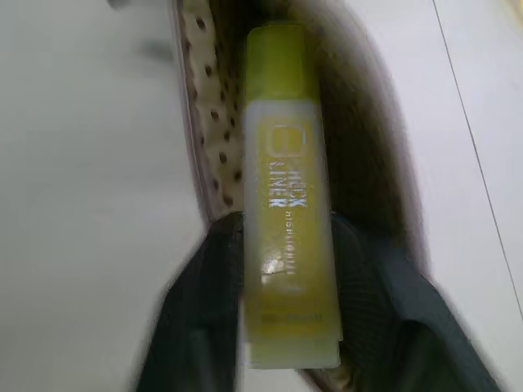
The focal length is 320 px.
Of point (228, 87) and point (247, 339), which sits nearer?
point (247, 339)

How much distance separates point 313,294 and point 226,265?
25mm

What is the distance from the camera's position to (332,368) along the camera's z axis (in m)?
0.08

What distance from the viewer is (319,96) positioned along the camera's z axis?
102mm

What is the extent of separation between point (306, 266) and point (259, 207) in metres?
0.02

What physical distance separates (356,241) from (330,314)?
0.02 metres

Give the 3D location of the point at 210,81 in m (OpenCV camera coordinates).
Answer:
(-0.016, -0.039, 0.111)

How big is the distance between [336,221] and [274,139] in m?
0.03

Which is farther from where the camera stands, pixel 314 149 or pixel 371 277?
pixel 314 149

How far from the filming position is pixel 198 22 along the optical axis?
0.11 meters

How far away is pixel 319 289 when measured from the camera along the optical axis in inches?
3.18

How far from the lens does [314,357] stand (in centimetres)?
7.8

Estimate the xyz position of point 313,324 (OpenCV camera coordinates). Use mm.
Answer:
(14, 32, 79)

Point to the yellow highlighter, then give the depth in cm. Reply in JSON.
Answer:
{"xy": [286, 220], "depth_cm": 8.6}

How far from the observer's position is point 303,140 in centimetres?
9.5

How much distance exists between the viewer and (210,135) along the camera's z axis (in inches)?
4.32

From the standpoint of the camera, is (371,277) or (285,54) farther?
(285,54)

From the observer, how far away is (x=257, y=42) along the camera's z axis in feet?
0.35
